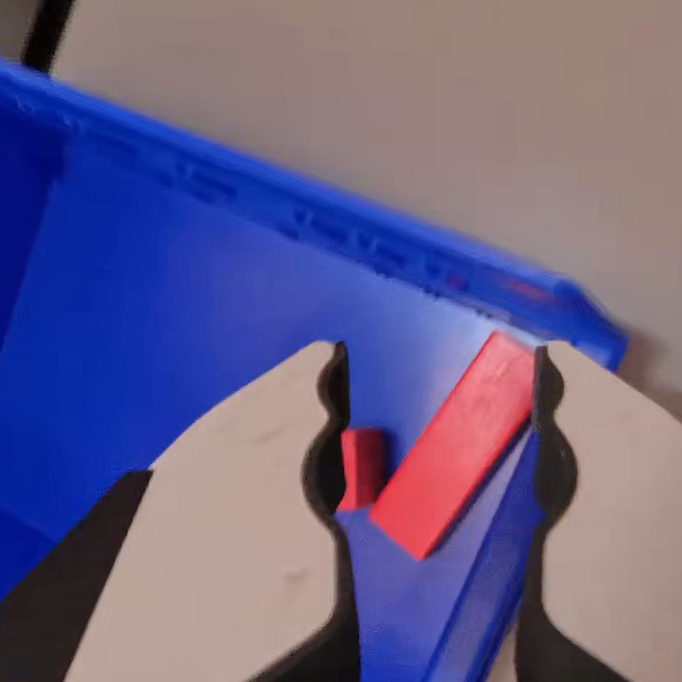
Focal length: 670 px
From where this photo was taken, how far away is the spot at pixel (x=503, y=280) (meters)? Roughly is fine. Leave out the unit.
0.17
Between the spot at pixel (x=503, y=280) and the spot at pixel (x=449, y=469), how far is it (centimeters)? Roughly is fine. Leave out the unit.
10
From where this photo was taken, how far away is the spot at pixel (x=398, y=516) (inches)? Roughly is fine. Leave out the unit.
10
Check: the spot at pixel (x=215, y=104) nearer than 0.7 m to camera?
Yes
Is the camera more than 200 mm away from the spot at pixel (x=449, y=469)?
Yes
